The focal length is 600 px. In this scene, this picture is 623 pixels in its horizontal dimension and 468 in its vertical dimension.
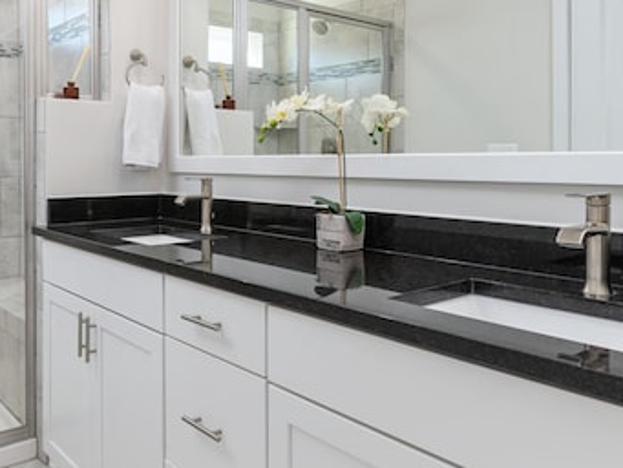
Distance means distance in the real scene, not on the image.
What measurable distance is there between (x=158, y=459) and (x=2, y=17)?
171 centimetres

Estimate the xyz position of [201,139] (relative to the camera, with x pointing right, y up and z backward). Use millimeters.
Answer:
(-427, 365, -2251)

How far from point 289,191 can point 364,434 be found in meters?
1.03

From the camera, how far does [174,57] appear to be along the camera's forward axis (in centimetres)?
230

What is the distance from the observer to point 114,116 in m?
2.26

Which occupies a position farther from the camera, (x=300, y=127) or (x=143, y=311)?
(x=300, y=127)

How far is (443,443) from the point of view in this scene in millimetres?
942

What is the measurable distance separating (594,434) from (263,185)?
1.40 m

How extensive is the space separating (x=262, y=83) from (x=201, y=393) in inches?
43.4

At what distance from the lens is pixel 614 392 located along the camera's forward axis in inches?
29.5

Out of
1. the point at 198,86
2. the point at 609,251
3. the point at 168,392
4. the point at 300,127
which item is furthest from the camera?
the point at 198,86

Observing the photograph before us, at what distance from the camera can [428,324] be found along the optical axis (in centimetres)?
94

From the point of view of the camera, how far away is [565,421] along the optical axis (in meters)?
0.81

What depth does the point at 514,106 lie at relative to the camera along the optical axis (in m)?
1.42

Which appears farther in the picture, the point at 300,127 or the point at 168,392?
the point at 300,127

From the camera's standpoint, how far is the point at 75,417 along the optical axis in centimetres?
191

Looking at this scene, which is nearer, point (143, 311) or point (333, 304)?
point (333, 304)

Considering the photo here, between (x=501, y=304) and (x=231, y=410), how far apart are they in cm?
59

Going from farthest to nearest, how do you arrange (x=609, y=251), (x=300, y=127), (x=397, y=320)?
(x=300, y=127) > (x=609, y=251) > (x=397, y=320)

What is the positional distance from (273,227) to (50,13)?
125cm

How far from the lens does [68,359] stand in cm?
193

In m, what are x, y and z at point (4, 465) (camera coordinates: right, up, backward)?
(-1.15, -0.86, -2.21)

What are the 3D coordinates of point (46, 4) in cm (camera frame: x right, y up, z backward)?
(-105, 90, -216)
